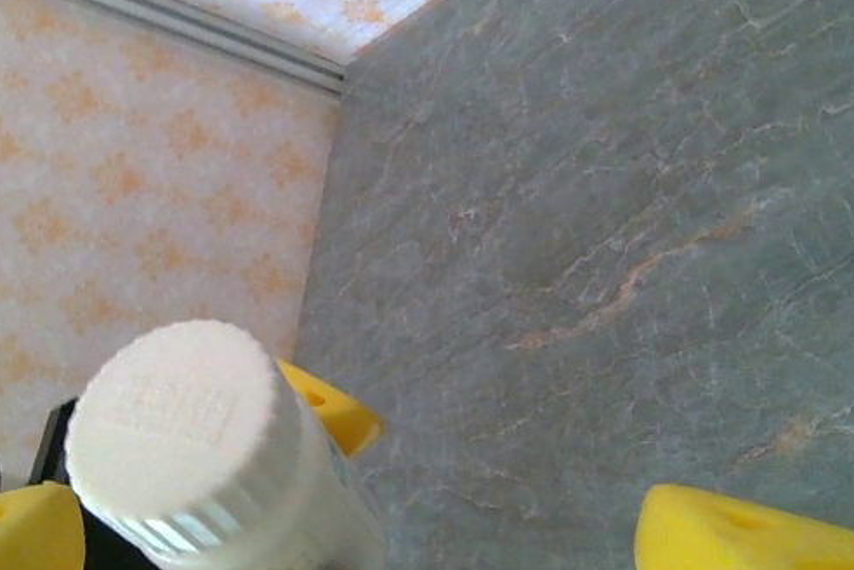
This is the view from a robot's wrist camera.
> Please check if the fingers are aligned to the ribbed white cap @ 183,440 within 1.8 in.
Yes
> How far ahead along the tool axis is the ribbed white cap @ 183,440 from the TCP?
2.5 cm in the pointing direction.
